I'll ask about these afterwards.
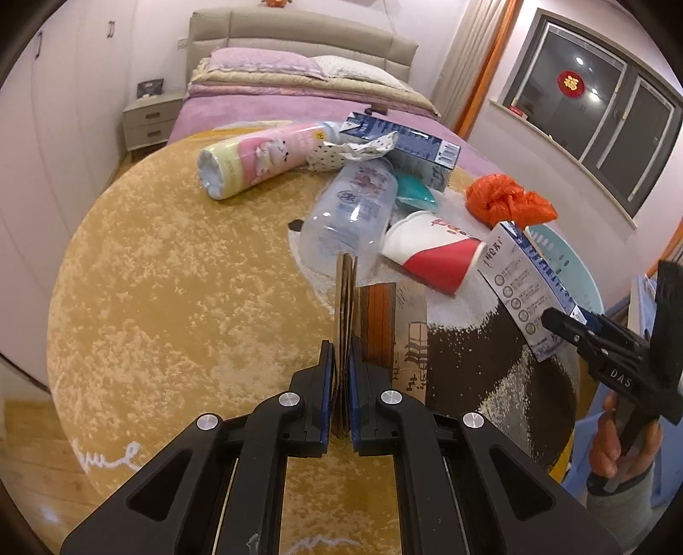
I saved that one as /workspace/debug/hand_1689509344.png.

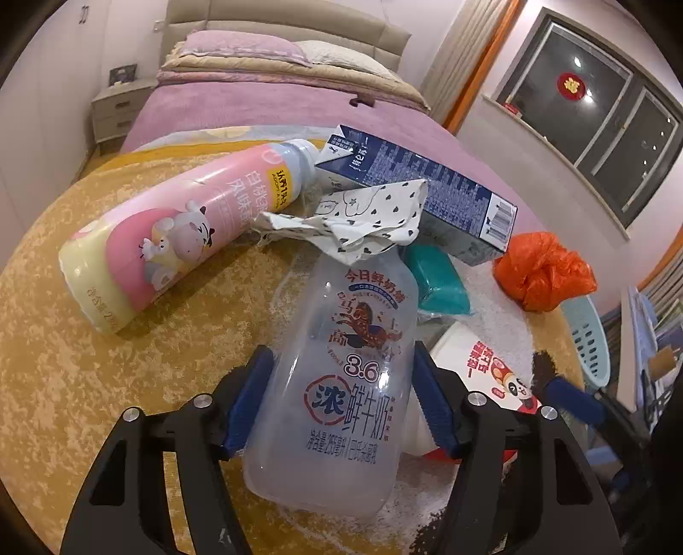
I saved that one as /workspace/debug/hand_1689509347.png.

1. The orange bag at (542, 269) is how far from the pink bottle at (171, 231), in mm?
279
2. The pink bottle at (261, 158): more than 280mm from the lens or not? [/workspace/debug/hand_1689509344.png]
No.
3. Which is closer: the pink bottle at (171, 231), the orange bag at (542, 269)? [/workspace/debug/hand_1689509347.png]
pink bottle
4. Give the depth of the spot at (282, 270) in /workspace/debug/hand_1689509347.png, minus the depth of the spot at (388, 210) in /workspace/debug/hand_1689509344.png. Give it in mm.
-48
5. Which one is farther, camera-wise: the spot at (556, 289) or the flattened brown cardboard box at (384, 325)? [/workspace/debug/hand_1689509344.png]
spot at (556, 289)
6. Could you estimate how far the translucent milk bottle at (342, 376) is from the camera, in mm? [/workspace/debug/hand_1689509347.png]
85
